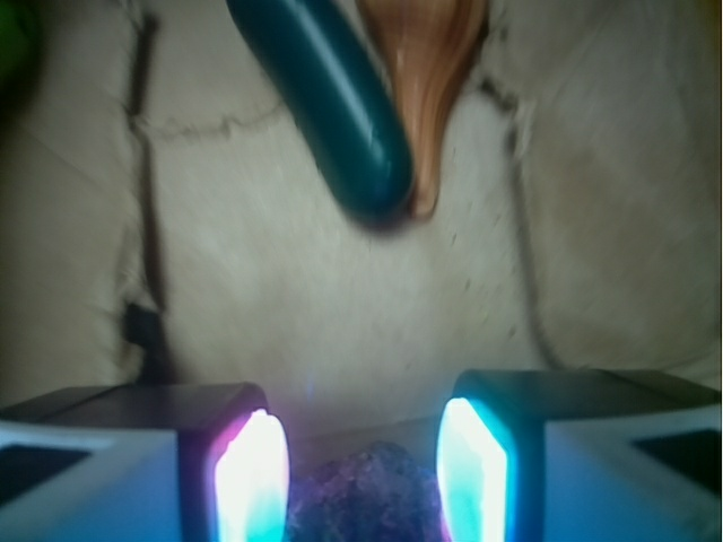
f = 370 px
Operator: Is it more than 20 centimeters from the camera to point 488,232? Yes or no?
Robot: no
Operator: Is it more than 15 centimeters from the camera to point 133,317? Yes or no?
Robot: no
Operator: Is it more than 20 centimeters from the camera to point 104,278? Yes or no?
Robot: no
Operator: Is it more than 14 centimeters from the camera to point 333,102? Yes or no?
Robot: no
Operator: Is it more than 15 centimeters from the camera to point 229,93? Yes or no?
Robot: no
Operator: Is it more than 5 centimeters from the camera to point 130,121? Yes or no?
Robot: yes
